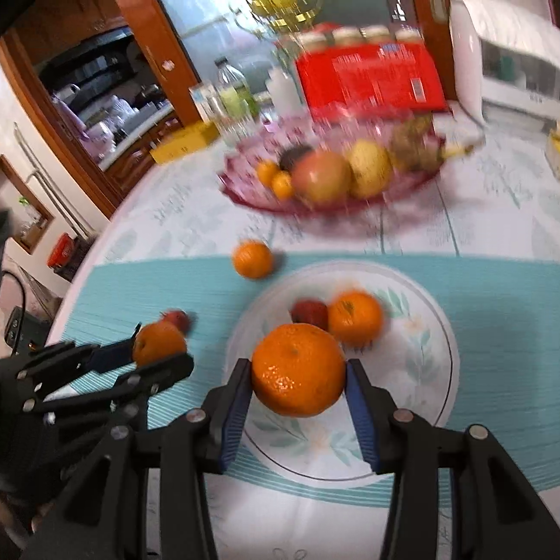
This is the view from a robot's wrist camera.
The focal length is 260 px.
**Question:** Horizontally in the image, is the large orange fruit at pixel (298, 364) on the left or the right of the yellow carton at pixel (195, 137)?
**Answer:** right

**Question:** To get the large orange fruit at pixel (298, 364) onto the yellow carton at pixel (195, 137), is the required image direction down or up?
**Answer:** up

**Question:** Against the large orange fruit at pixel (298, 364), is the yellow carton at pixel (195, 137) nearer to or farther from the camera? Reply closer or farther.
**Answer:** farther

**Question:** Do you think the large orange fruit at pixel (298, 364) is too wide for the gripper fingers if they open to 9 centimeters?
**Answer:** No.

